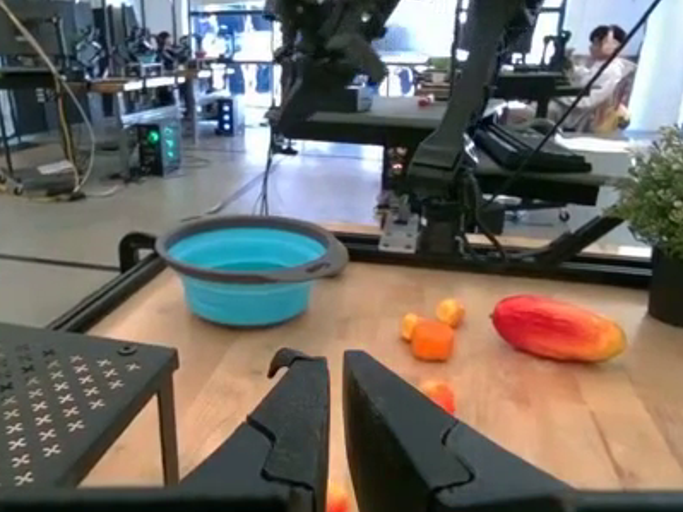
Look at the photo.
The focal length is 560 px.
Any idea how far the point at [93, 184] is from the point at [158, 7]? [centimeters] About 180.6 cm.
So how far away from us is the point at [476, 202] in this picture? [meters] About 0.783 m.
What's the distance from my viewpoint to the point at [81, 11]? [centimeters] About 463.2 cm.
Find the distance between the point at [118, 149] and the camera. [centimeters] About 506.4 cm.
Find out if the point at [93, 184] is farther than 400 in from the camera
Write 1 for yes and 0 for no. 0
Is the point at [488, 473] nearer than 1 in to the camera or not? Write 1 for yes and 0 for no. 0
